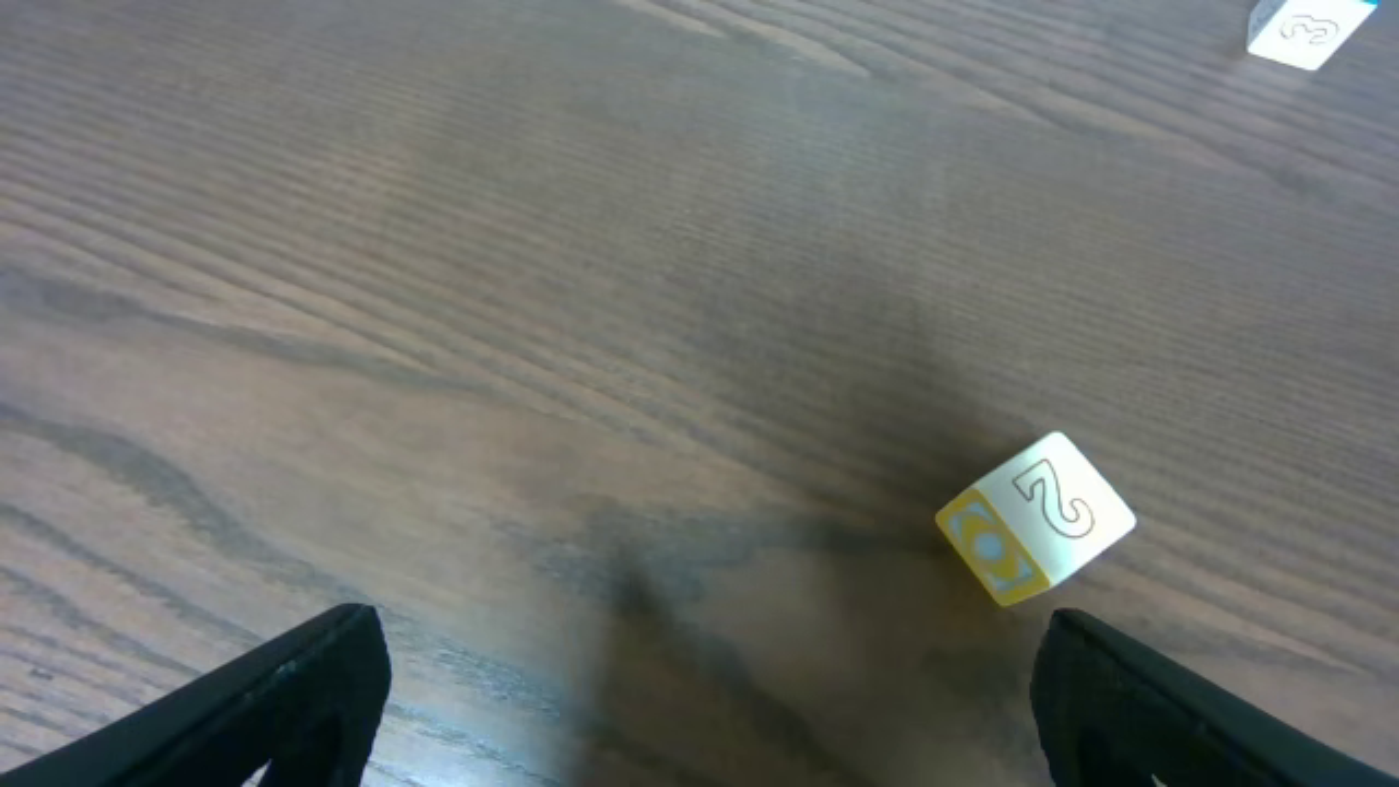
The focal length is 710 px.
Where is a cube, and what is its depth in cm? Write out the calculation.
Pixel: (1041, 514)
Endpoints: (971, 567), (1097, 473)
Size in pixels = sqrt((1097 - 971)^2 + (567 - 473)^2) = 157 px
Real size: about 4.0 cm
Distance = focal length * real size / size in pixels = 710 * 4.0 / 157 = 18.1 cm
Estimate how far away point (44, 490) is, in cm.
19.3
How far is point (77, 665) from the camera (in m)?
0.175
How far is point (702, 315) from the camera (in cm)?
22.9
